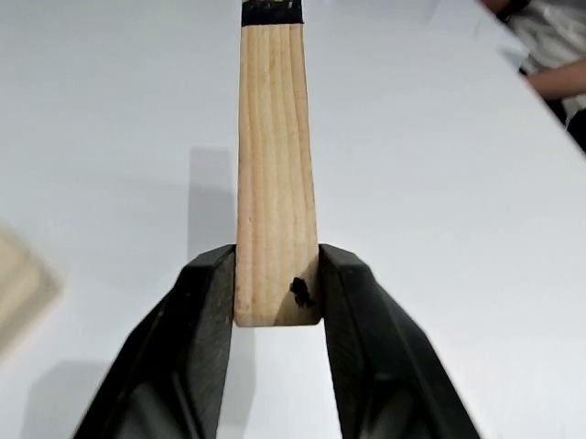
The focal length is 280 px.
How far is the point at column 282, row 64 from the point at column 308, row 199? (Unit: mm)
63 millimetres
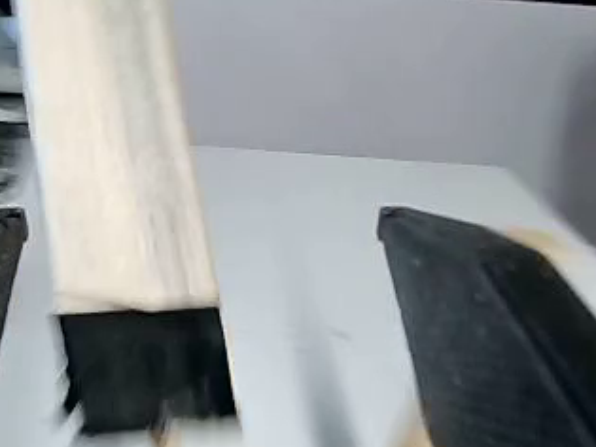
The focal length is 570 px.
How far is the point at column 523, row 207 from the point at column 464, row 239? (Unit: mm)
865 millimetres
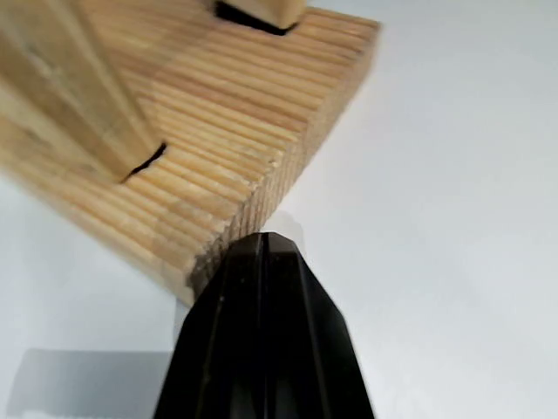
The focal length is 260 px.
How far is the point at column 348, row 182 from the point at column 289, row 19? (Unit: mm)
85 millimetres
